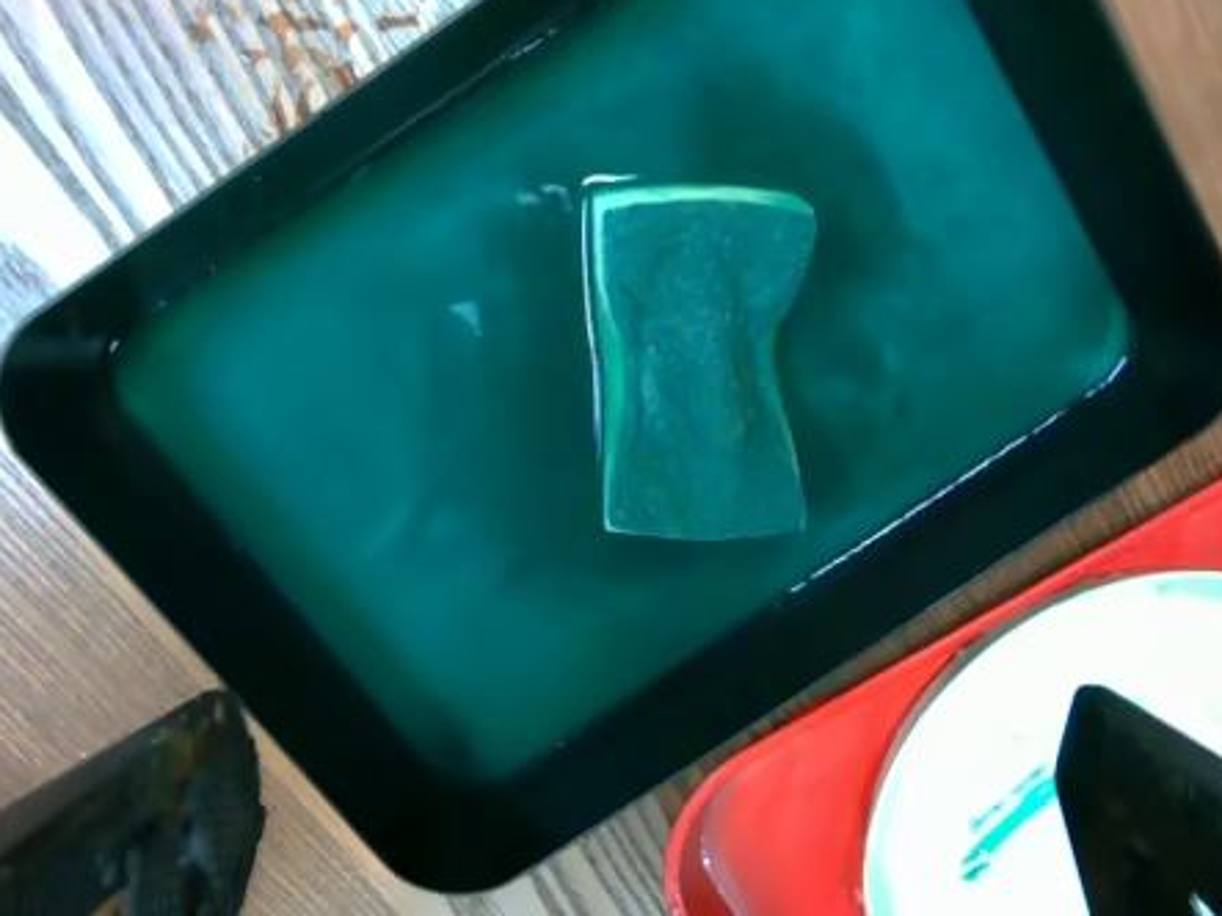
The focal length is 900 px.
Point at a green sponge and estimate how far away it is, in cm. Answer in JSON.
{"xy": [699, 249], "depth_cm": 22.5}
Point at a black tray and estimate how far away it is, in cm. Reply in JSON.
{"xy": [459, 831], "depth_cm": 27.2}
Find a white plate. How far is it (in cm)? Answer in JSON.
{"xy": [1220, 649], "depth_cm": 29.1}
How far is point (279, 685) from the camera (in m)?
0.248
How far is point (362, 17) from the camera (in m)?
0.232
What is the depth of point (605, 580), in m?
0.268
